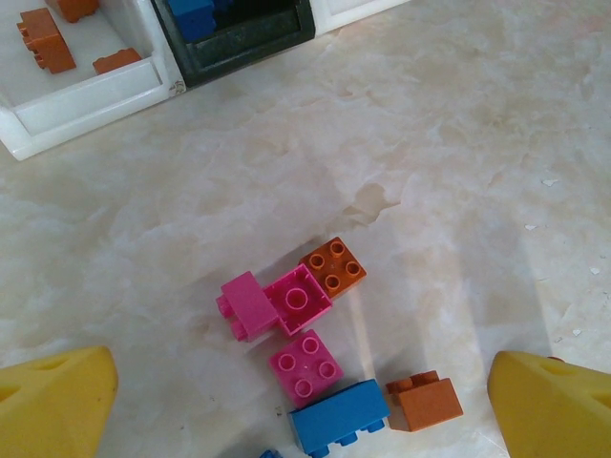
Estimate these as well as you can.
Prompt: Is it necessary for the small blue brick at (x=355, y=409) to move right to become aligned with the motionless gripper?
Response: No

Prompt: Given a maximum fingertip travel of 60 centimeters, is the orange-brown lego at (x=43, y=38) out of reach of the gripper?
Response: No

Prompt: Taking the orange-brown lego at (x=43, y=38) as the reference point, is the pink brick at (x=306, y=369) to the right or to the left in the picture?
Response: Right

